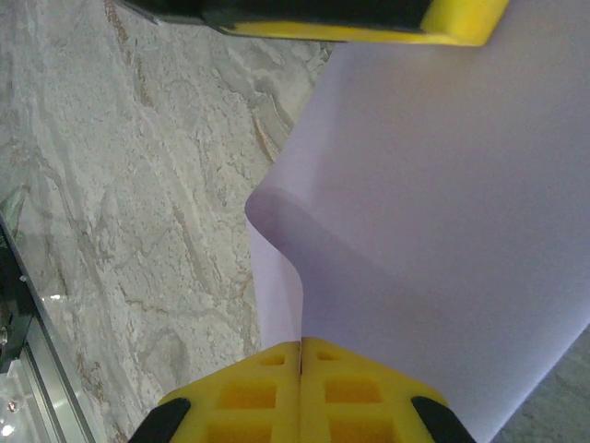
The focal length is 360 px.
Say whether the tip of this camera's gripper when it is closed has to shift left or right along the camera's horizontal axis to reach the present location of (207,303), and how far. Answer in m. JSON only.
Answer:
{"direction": "left", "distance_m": 0.038}

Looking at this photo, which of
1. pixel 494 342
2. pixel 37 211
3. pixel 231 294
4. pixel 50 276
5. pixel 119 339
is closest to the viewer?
pixel 494 342

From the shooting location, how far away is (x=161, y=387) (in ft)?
0.54

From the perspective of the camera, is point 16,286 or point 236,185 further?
point 16,286

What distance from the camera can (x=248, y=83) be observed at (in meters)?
0.14

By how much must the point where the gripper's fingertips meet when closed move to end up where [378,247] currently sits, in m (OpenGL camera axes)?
(0.024, 0.028, -0.015)

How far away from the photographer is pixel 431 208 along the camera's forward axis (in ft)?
0.32

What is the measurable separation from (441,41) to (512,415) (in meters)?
0.09

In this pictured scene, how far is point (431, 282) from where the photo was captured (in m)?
0.10

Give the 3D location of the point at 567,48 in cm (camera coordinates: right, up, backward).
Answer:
(6.1, 3.9, -8.1)

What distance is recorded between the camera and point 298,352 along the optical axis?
0.272 ft

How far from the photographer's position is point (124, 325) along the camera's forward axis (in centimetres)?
18.8

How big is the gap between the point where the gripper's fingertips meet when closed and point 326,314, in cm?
2.7

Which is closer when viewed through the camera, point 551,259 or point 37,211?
point 551,259

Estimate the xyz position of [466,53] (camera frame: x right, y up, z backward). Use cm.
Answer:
(4.5, 4.4, -9.4)

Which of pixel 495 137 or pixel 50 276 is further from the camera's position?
pixel 50 276

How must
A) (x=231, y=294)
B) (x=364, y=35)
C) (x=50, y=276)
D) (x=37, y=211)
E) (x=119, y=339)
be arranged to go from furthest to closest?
1. (x=37, y=211)
2. (x=50, y=276)
3. (x=119, y=339)
4. (x=231, y=294)
5. (x=364, y=35)

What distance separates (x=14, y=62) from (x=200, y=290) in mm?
337

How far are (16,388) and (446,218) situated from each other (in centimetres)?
33.9

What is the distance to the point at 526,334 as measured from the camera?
84mm

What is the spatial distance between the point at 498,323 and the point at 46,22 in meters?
0.37

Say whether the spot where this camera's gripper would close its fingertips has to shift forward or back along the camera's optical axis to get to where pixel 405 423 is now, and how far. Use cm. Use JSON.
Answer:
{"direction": "back", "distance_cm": 3.7}

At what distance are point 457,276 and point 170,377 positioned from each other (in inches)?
5.23

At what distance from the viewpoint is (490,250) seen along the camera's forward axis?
0.293 feet

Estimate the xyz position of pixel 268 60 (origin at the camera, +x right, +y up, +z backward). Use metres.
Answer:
(-0.011, 0.062, -0.138)

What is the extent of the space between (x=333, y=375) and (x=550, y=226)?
0.196 ft

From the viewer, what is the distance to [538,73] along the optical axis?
84mm
